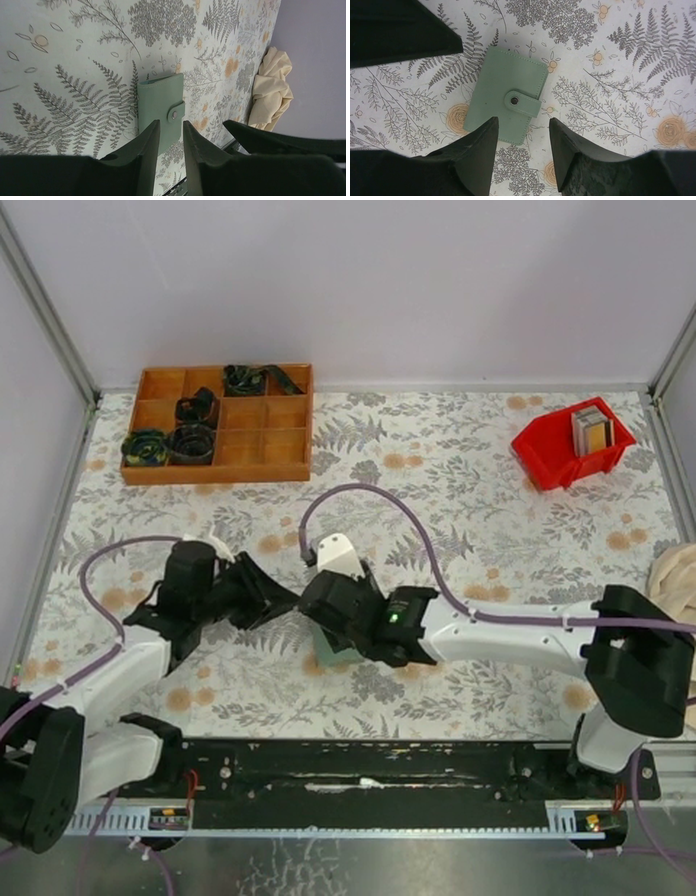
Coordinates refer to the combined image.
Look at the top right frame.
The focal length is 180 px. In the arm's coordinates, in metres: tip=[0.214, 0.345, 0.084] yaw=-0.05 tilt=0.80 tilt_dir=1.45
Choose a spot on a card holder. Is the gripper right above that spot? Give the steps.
Card holder: pixel (498, 86)
Where the gripper would land: (520, 111)
Error right in the image ≈ -0.025 m
Error up in the image ≈ 0.031 m
Image right, in the arm's axes = (cos(yaw), sin(yaw)) = (cos(-0.05), sin(-0.05)) = (0.999, -0.050)
Image up, in the arm's axes = (-sin(yaw), cos(yaw)) = (0.050, 0.999)
Move = error right × image right + error up × image up = -0.025 × (0.999, -0.050) + 0.031 × (0.050, 0.999) = (-0.023, 0.032) m
Target = tip + move = (0.214, 0.345) + (-0.023, 0.032) = (0.191, 0.377) m
Distance to move = √((-0.023)² + 0.032²) = 0.039 m
Lined up (within 0.02 m)? 0.039 ≥ 0.02, so no
